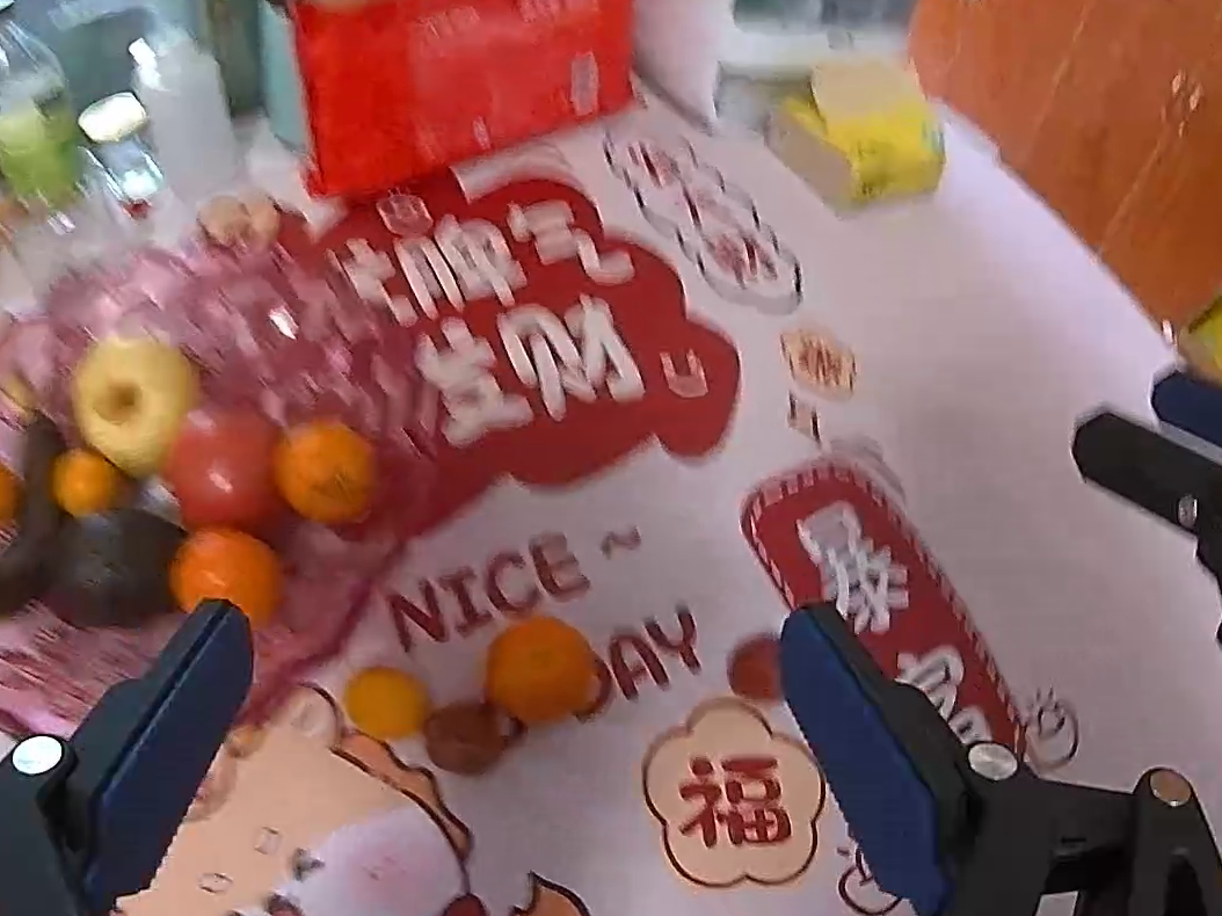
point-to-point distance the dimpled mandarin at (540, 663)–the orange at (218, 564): 5 in
